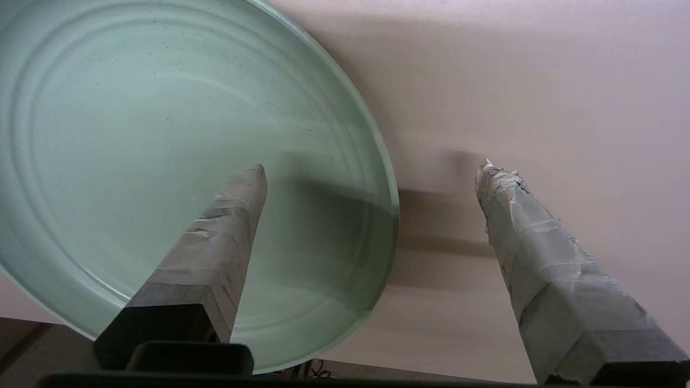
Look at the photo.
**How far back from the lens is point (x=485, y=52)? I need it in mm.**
123

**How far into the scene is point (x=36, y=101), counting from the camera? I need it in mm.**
147

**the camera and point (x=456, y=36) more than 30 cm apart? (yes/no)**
no

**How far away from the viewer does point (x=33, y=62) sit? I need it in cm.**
13.8

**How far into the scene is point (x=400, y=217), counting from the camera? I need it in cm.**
15.6

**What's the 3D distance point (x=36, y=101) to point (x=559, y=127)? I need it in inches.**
8.3

